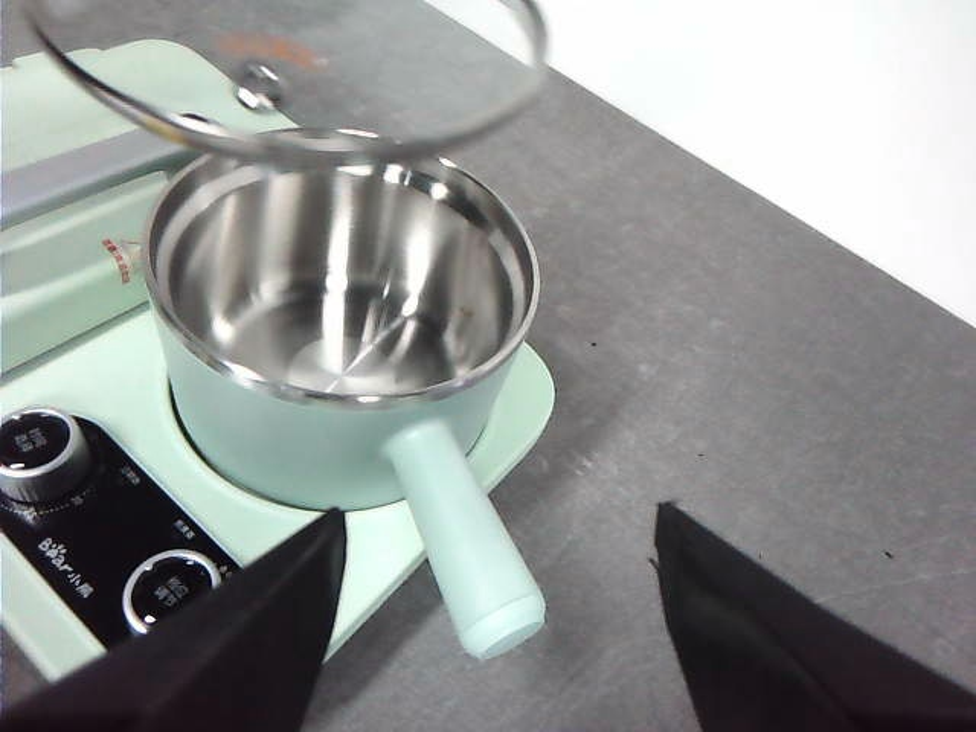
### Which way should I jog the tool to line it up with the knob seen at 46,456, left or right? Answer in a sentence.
Measured against the claw, the knob seen at 46,456 lies left.

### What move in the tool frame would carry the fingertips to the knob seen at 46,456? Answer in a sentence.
Measured from the fingertips in the end effector's frame, the knob seen at 46,456 lies 17.5 centimeters to the left, 5.8 centimeters down and 13.1 centimeters forward.

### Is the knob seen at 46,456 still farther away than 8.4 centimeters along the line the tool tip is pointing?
Yep.

